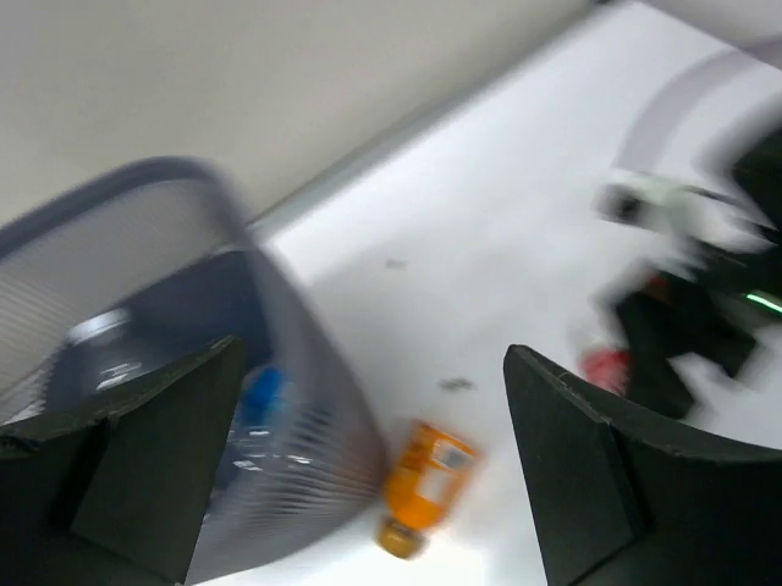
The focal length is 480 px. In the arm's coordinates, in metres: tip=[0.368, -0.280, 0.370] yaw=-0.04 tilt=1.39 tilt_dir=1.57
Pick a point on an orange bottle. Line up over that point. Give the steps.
Orange bottle: pixel (430, 475)
Where the gripper would land: (460, 485)
Gap right in the image ≈ -0.023 m
Gap up in the image ≈ 0.006 m
Image right, in the arm's axes = (cos(yaw), sin(yaw)) = (cos(-0.04), sin(-0.04)) = (0.999, -0.040)
Image up, in the arm's axes = (-sin(yaw), cos(yaw)) = (0.040, 0.999)
Move = gap right × image right + gap up × image up = -0.023 × (0.999, -0.040) + 0.006 × (0.040, 0.999) = (-0.023, 0.007) m
Target = tip + move = (0.368, -0.280) + (-0.023, 0.007) = (0.345, -0.273) m
Length of the move = √((-0.023)² + 0.007²) = 0.024 m
Lined up before the move (within 0.02 m)? 0.024 ≥ 0.02, so no
